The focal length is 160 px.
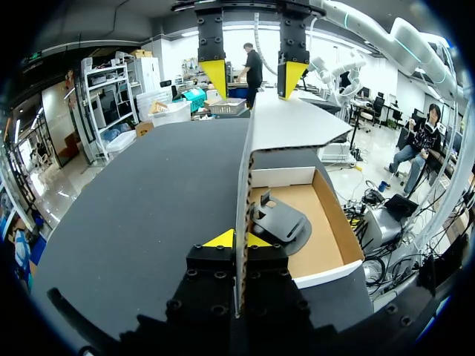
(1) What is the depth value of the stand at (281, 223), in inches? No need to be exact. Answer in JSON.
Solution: {"answer_in": 8}
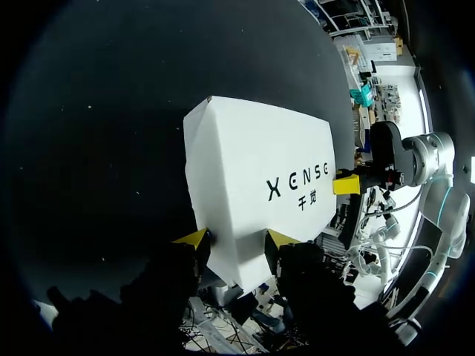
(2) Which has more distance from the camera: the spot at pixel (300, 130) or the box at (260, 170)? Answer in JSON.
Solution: {"answer": "spot at pixel (300, 130)"}
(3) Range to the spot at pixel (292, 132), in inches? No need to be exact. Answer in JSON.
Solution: {"answer_in": 5}
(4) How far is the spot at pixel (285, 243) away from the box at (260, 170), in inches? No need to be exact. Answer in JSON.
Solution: {"answer_in": 2}
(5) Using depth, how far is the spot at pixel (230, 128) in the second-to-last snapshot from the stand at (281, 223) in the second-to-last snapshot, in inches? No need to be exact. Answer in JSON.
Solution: {"answer_in": 17}
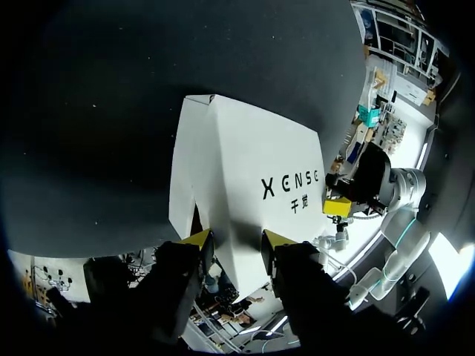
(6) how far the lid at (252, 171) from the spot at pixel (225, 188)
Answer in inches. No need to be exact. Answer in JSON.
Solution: {"answer_in": 1}
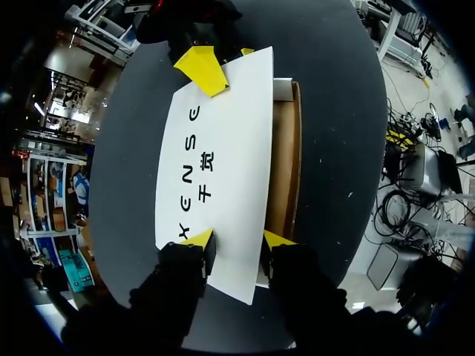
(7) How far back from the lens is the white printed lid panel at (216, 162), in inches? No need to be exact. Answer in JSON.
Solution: {"answer_in": 4}
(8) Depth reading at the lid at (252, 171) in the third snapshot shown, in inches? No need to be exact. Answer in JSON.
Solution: {"answer_in": 4}
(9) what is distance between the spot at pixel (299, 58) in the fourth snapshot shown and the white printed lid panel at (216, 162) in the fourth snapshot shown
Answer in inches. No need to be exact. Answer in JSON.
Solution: {"answer_in": 7}
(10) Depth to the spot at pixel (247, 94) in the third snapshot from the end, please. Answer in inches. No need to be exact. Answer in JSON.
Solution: {"answer_in": 6}
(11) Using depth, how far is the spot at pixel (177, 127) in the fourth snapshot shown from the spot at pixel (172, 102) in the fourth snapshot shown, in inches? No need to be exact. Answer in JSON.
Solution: {"answer_in": 2}
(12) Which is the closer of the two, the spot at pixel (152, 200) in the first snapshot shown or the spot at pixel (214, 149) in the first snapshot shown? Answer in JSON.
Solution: {"answer": "spot at pixel (152, 200) in the first snapshot shown"}
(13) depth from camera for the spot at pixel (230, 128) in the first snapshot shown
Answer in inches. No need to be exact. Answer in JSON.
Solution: {"answer_in": 22}
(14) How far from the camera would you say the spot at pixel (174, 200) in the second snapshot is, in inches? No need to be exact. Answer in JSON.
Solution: {"answer_in": 5}
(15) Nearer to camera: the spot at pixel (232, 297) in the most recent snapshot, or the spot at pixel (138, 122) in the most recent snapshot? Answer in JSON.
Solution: {"answer": "spot at pixel (232, 297) in the most recent snapshot"}
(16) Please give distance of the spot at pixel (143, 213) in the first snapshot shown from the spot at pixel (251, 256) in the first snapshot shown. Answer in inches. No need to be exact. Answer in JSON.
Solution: {"answer_in": 10}
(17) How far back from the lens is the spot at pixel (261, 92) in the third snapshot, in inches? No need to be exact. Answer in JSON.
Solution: {"answer_in": 6}
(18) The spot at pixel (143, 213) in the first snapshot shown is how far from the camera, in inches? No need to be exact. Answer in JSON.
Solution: {"answer_in": 10}
